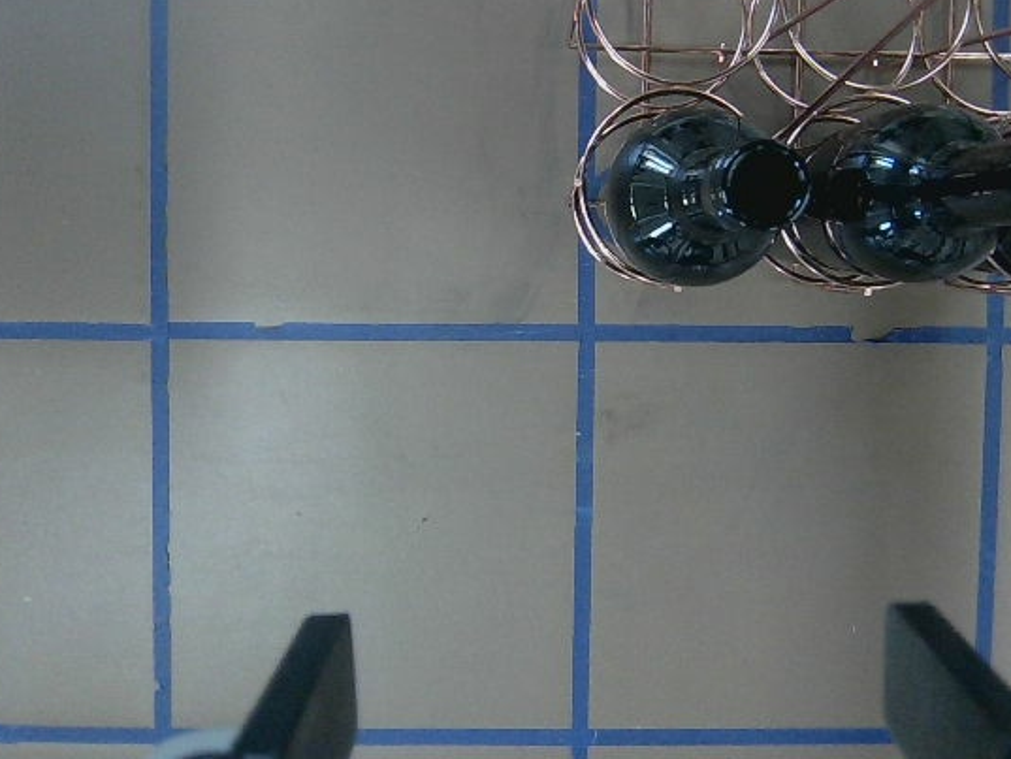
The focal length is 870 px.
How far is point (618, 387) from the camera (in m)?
0.504
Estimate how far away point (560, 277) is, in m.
0.501
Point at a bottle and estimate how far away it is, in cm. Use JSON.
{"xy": [676, 208], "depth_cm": 31.2}
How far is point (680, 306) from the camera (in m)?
0.503
